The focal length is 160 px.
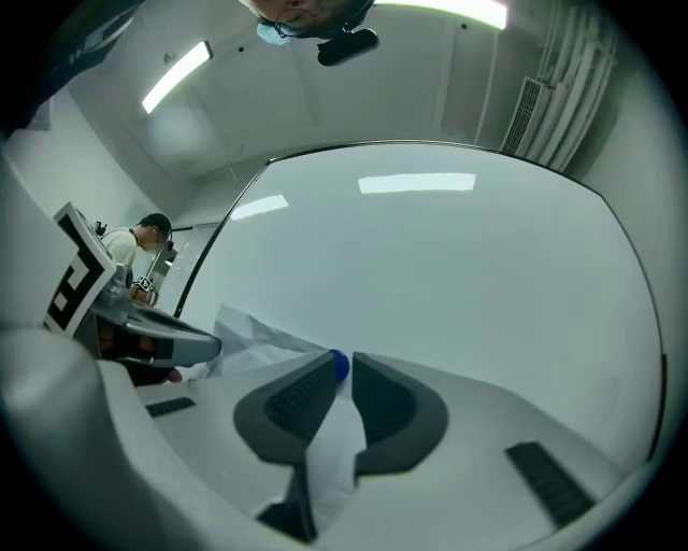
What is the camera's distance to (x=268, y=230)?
0.783 feet

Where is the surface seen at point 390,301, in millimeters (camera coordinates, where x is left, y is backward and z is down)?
(-44, -150, 27)

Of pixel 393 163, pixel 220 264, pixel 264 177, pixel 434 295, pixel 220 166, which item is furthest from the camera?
pixel 220 166

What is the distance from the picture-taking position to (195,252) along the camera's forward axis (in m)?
1.53

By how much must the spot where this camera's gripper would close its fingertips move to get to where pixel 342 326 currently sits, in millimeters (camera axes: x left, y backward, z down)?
(-5, -41, -3)

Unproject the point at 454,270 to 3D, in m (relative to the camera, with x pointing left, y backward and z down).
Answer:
(-0.113, -0.150, -0.003)

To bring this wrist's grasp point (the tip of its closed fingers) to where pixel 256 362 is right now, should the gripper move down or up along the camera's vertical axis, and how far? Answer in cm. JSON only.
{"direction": "down", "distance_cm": 3.9}

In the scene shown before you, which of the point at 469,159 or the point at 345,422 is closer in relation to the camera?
the point at 345,422

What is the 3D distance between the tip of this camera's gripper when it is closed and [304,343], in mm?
52

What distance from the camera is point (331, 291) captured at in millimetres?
167

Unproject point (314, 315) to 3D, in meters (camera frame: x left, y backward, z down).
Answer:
(0.031, -0.158, 0.043)

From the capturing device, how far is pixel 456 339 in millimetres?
120

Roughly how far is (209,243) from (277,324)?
0.822 feet

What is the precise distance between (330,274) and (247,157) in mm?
2639

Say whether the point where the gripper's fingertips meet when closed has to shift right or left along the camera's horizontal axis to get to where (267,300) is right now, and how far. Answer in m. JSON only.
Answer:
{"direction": "left", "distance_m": 0.084}

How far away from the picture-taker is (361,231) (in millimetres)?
198

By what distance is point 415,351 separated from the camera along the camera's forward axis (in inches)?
4.88

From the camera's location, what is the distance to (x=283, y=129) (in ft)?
4.74

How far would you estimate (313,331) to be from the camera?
0.15 m

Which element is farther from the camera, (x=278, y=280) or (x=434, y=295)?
(x=278, y=280)

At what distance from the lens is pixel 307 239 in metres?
0.21

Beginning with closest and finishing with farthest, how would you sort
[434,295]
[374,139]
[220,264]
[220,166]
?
[434,295], [220,264], [374,139], [220,166]

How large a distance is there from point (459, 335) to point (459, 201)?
18.3 cm

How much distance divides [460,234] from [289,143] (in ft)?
7.37

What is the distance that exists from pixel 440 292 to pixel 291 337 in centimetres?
15.2

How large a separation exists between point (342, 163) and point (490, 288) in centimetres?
33.2
